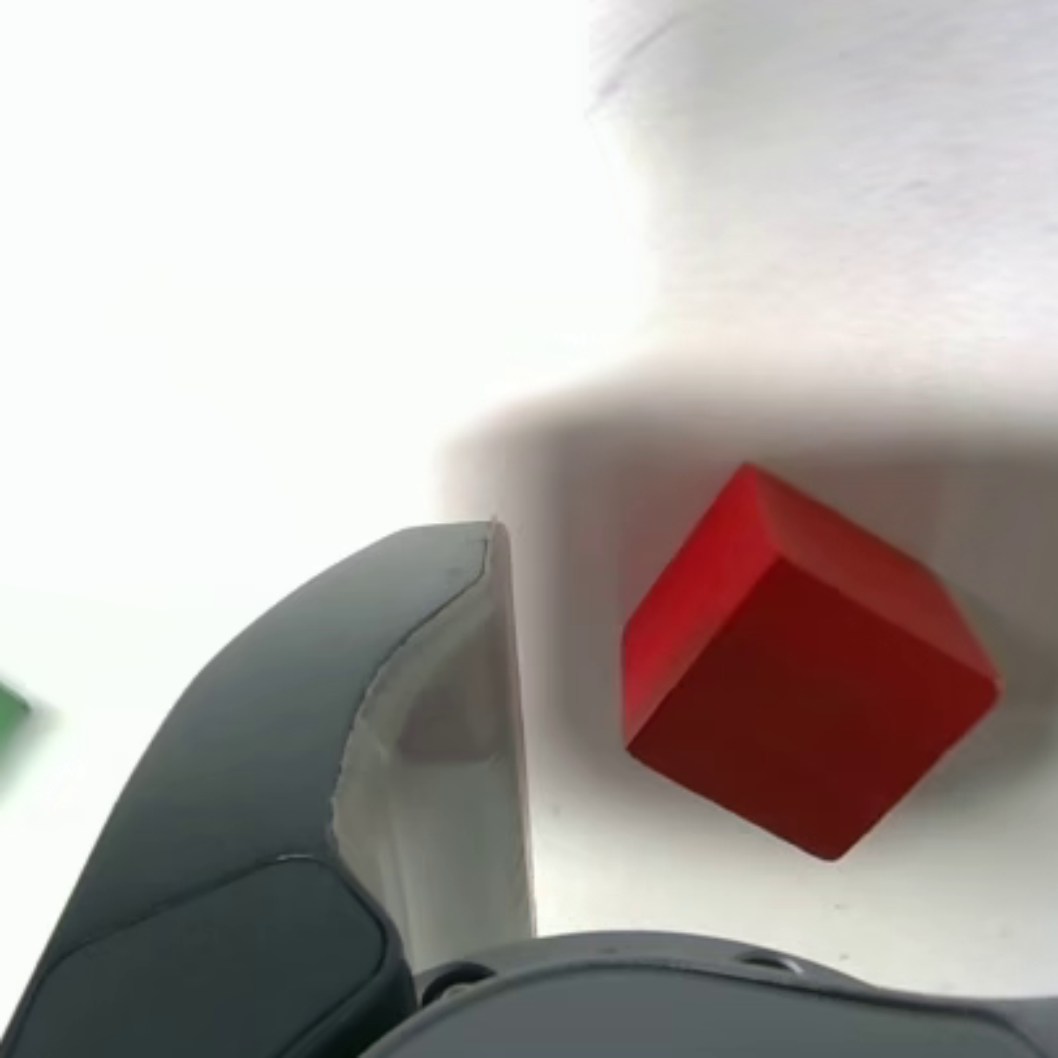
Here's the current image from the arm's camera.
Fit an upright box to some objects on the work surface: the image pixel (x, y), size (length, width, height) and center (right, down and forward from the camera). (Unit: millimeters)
- red cube: [790, 668], [41, 40, 41], [42, 18, 164] mm

